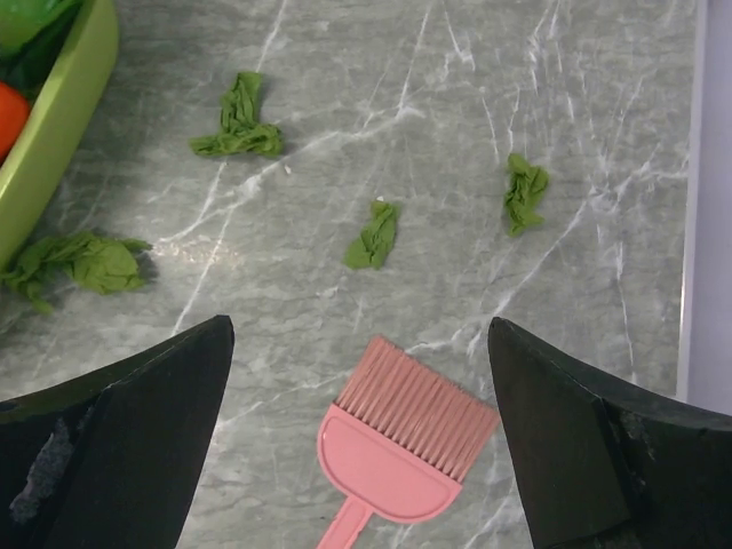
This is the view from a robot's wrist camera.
<question>Which side of the image centre is crowded by the lime green plastic tray @ (x=31, y=172), left or right?
Options: left | right</question>
<answer>left</answer>
<question>Which side edge, right or left, would the orange carrot leave the frame through if it took the shortest horizontal path out?
Options: right | left</question>
<answer>left</answer>
<question>Trimming one side off the image so that the part of the lime green plastic tray @ (x=31, y=172) is cut out, which side goes, the right or left?
Options: left | right</question>
<answer>left</answer>
<question>Suppose the gripper grabbed at its current spot and missed the orange carrot; from the camera's view, was the orange carrot to the left or right of the miss?
Options: left | right</question>
<answer>left</answer>
